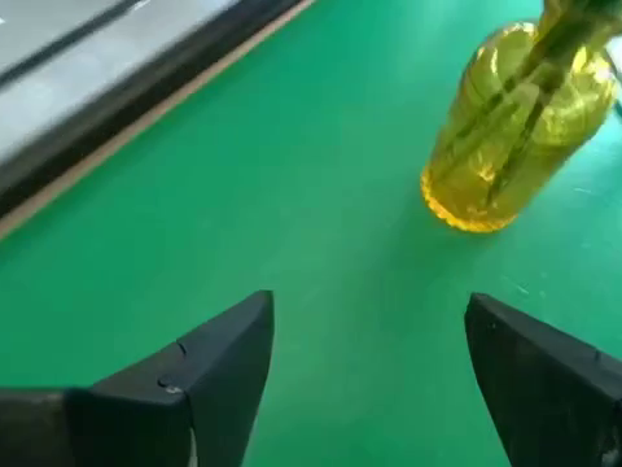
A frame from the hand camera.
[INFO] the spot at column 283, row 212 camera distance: 10.1 in
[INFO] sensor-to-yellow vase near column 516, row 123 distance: 6.9 in
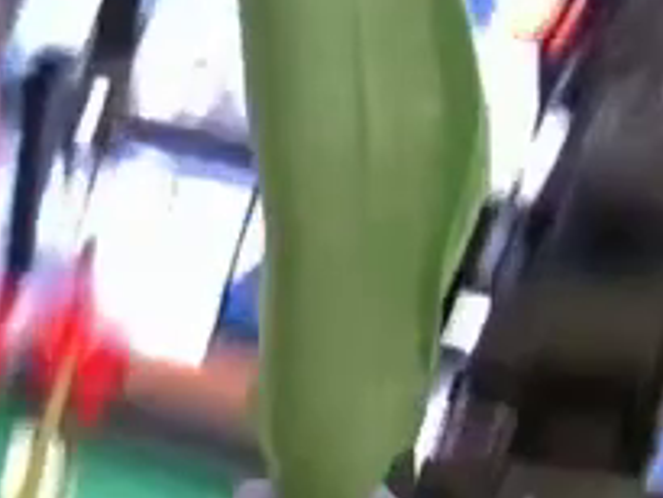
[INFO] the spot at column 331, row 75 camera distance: 3.0 in
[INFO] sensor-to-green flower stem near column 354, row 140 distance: 3.1 in
